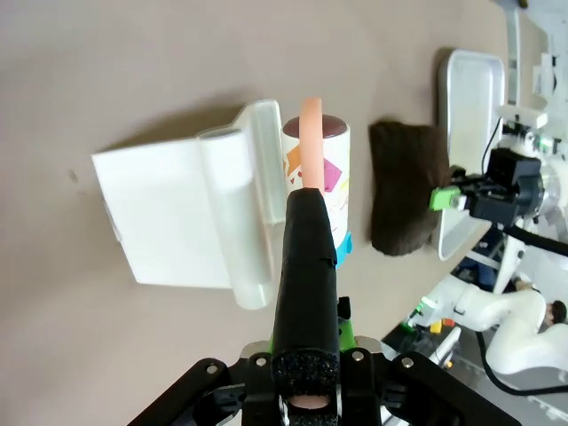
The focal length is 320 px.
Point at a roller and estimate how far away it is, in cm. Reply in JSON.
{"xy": [321, 169], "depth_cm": 16.1}
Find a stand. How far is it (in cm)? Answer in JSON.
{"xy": [169, 217], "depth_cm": 19.4}
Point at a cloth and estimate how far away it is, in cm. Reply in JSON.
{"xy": [408, 188], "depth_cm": 34.6}
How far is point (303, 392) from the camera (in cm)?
8.3
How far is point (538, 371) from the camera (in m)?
2.271
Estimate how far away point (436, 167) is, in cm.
32.2
